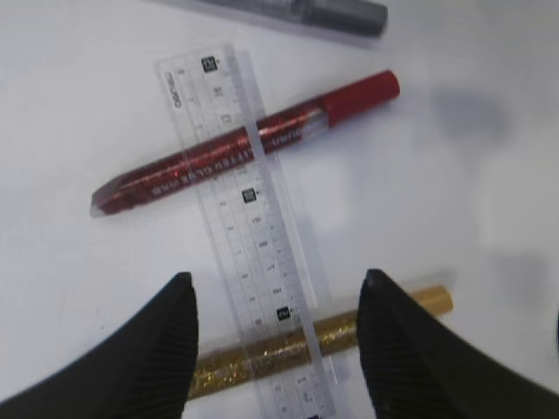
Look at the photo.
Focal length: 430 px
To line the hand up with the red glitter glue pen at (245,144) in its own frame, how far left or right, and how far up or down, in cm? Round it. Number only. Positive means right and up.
(-1, 2)
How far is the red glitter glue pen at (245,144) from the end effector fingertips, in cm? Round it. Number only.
7
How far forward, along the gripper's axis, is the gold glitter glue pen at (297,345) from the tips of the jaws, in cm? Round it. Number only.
4
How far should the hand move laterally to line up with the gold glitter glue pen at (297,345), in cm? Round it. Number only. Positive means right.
1
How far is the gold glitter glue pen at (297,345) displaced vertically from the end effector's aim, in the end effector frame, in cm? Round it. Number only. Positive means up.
-6
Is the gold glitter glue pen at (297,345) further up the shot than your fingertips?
no
